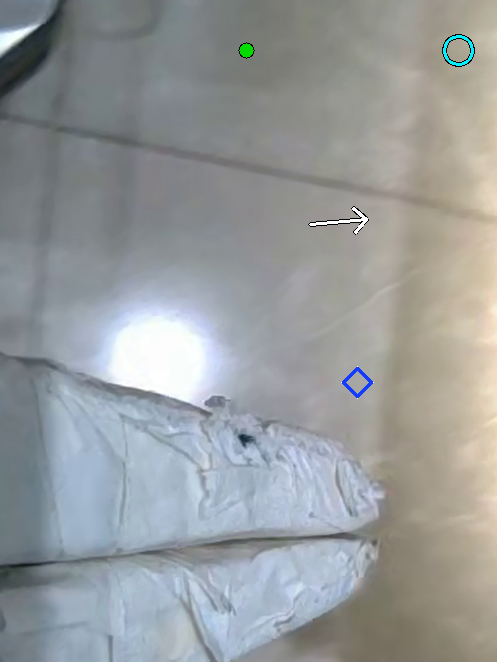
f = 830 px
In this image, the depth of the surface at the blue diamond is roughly 0.811 metres.
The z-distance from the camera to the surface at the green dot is 0.795 metres.
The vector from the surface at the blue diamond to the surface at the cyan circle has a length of 0.342 metres.
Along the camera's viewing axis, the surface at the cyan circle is 0.848 metres out.
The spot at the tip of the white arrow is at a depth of 0.818 metres.
